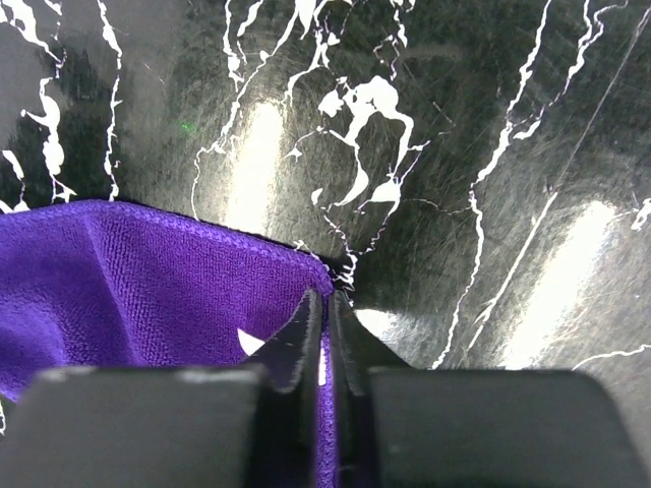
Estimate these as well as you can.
distance from point [18, 89] to point [93, 172]?
A: 2.2 in
B: 1.5 in

B

If you measured from the camera, would point [302, 331] or point [59, 62] be closer?
A: point [59, 62]
B: point [302, 331]

B

Guess how far point [90, 105] is from the lens.
A: 3.4 in
B: 5.6 in

B

At what distance from the camera does point [301, 26] appear?
A: 4.7 in
B: 2.6 in
C: 8.8 in

A

distance camera point [93, 172]
A: 5.9 in
B: 3.0 in
C: 11.9 in
D: 23.7 in

A

